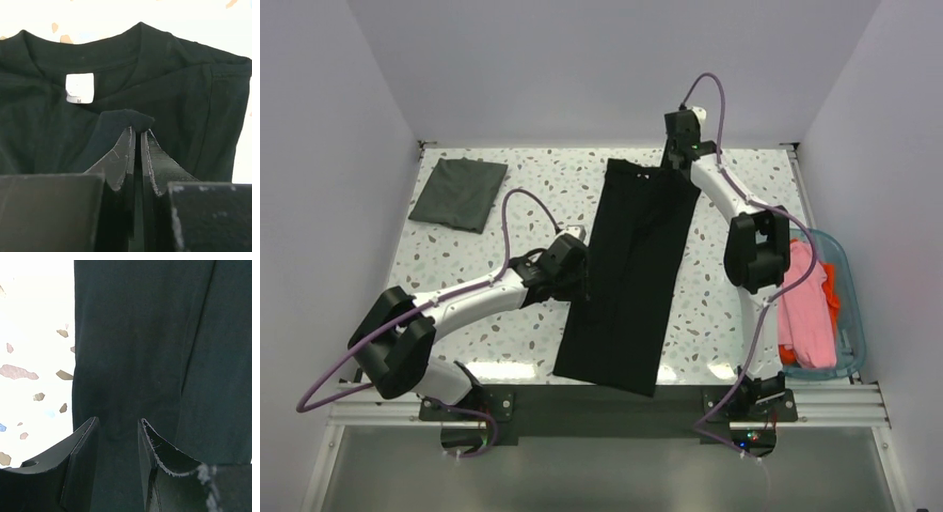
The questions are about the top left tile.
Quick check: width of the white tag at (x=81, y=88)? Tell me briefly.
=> The estimated width of the white tag at (x=81, y=88) is 0.029 metres.
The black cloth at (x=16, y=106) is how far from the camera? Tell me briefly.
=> The black cloth at (x=16, y=106) has a depth from the camera of 0.248 metres.
